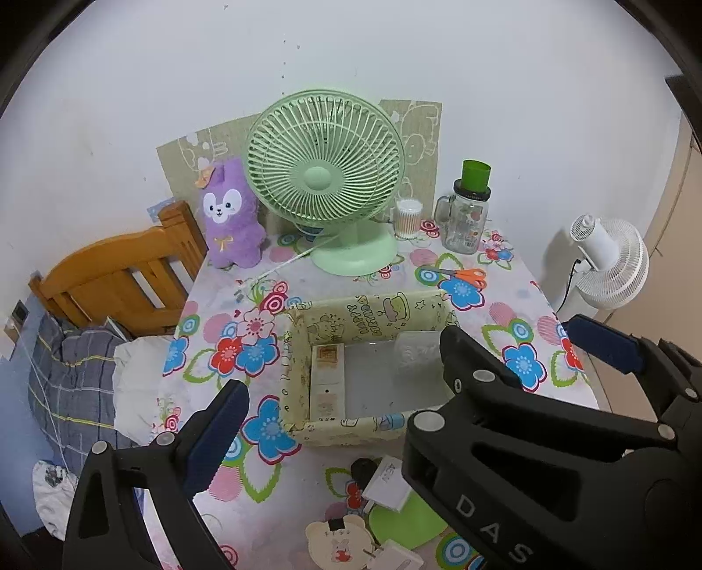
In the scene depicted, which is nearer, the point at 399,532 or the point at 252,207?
the point at 399,532

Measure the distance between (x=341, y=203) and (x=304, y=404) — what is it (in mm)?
255

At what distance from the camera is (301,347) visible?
12.80 inches

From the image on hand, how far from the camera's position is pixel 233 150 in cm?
43.5

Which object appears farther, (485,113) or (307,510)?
(485,113)

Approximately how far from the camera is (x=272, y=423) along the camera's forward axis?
320mm

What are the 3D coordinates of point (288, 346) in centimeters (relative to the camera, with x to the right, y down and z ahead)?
(-7.1, 4.3, 28.4)

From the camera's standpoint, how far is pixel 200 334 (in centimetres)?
42.1

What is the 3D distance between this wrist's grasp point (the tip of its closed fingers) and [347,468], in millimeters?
217

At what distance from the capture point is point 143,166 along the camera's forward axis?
1.310 ft

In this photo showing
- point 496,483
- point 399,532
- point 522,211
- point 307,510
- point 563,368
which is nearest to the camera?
point 496,483

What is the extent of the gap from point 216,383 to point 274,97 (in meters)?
0.505

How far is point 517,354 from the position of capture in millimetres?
359

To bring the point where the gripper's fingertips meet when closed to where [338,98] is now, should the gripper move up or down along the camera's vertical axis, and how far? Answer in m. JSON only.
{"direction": "up", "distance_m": 0.268}

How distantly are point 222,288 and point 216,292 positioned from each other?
1.5cm

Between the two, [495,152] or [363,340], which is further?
[495,152]

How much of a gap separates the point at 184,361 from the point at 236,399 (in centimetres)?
37.9

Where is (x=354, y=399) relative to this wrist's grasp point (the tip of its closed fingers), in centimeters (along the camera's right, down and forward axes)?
(0.1, 8.3, 20.1)

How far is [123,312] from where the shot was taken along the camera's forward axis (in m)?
0.678

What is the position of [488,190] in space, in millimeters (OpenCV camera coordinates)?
(246, -214, 417)

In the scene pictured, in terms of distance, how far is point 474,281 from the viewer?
0.464 meters

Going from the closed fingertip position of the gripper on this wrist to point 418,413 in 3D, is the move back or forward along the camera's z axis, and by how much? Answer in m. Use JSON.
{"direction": "back", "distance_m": 0.072}

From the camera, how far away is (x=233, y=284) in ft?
1.636

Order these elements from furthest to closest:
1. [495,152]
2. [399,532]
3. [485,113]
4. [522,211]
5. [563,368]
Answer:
[522,211]
[495,152]
[485,113]
[563,368]
[399,532]

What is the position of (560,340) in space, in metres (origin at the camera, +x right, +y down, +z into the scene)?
(0.356, 0.057, 0.365)

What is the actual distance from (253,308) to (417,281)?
295 mm

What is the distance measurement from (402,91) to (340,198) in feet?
0.950
